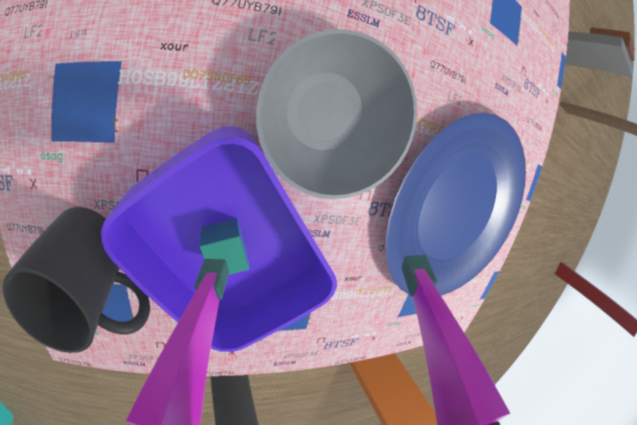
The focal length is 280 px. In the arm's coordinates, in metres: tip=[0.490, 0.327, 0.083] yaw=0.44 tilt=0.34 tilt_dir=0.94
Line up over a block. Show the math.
Block: at (225, 244)
Where the gripper would land: (268, 178)
Gap right in the picture ≈ -0.042 m
Gap up in the picture ≈ -0.037 m
Picture right, in the arm's axes = (cos(yaw), sin(yaw)) = (cos(0.44), sin(0.44)) = (0.905, 0.426)
Picture up, in the arm's axes = (-sin(yaw), cos(yaw)) = (-0.426, 0.905)
Move = gap right × picture right + gap up × picture up = -0.042 × (0.905, 0.426) + (-0.037) × (-0.426, 0.905) = (-0.022, -0.051) m
New position = tip + move = (0.490, 0.327) + (-0.022, -0.051) = (0.468, 0.276) m
Length of the move = √((-0.022)² + (-0.051)²) = 0.056 m
Already lined up (within 0.02 m)? 0.056 ≥ 0.02, so no
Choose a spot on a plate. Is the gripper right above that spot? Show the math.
Plate: at (458, 201)
Where the gripper would land: (268, 178)
Gap right in the picture ≈ 0.216 m
Gap up in the picture ≈ -0.050 m
Picture right, in the arm's axes = (cos(yaw), sin(yaw)) = (cos(0.44), sin(0.44)) = (0.905, 0.426)
Picture up, in the arm's axes = (-sin(yaw), cos(yaw)) = (-0.426, 0.905)
Move = gap right × picture right + gap up × picture up = 0.216 × (0.905, 0.426) + (-0.050) × (-0.426, 0.905) = (0.217, 0.047) m
New position = tip + move = (0.490, 0.327) + (0.217, 0.047) = (0.707, 0.374) m
Length of the move = √(0.217² + 0.047²) = 0.222 m
Lined up (within 0.02 m)? 0.222 ≥ 0.02, so no
